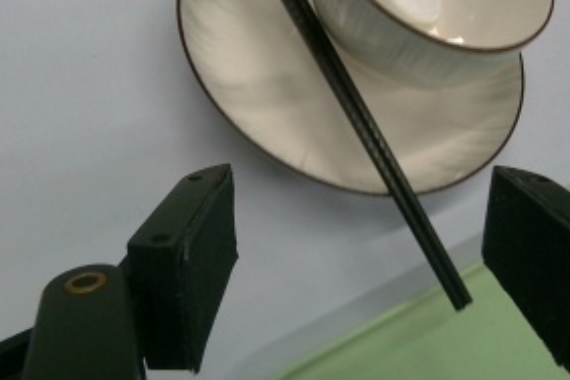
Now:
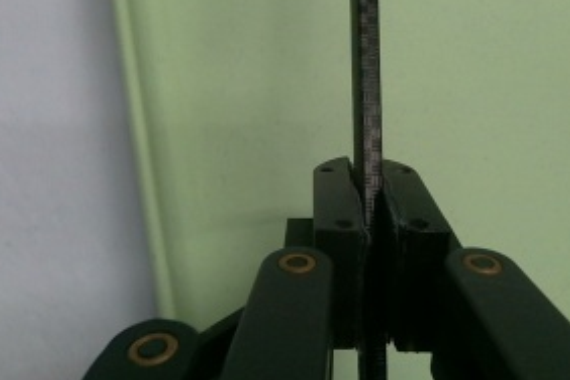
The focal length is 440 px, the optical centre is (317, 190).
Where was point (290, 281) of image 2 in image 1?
on the gripper
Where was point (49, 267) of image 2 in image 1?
out of view
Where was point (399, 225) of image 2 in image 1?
on the gripper
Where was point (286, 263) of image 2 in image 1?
on the gripper
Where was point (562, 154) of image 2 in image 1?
out of view
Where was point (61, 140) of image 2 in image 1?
out of view
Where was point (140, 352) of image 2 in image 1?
on the gripper
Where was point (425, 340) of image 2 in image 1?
on the gripper
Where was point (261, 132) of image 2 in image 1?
out of view
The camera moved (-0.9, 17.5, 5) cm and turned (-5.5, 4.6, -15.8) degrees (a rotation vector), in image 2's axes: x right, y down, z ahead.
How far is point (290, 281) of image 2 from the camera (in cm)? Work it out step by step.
Same point in image 1: it moves with the camera, so can't triangulate
Depth ≈ 6.8 cm
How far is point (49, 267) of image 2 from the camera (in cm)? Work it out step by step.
Same point in image 1: out of view, so can't triangulate
Depth ≈ 9.8 cm
